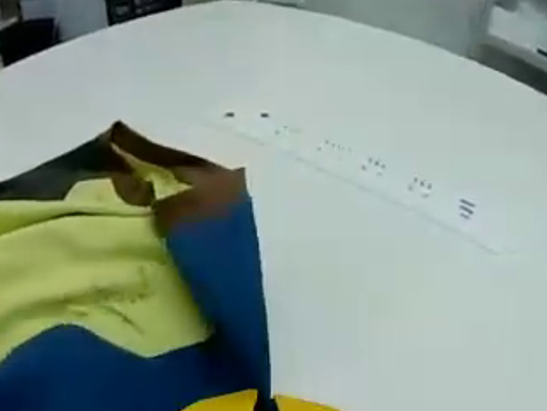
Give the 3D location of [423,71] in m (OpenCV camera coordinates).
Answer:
(0.244, -0.217, 0.528)

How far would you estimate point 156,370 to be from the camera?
135 mm

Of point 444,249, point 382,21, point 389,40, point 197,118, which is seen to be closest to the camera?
point 444,249

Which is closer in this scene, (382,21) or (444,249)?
(444,249)

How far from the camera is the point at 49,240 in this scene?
17.7 cm

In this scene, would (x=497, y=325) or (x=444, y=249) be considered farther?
(x=444, y=249)

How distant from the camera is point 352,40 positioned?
61.4 cm

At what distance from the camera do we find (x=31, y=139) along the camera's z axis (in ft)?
0.991

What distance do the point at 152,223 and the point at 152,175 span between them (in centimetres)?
4.5

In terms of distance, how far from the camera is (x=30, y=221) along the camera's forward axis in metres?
0.186

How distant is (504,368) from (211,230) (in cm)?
18.2

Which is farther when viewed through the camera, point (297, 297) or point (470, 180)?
point (470, 180)

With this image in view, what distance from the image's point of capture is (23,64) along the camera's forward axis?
490 millimetres

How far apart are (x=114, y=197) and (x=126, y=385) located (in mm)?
133

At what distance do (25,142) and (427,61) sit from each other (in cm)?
62.8

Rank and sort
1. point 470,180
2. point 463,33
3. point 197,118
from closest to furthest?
point 470,180
point 197,118
point 463,33

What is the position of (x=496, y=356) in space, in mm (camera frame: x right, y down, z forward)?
(130, 84, 169)

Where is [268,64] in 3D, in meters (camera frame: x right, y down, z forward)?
(-0.005, -0.189, 0.465)

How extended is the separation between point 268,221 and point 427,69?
18.24 inches

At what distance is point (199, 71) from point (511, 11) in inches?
72.36

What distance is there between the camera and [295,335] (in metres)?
0.176

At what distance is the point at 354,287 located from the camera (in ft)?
0.663

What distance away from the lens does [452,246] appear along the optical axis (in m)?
0.234
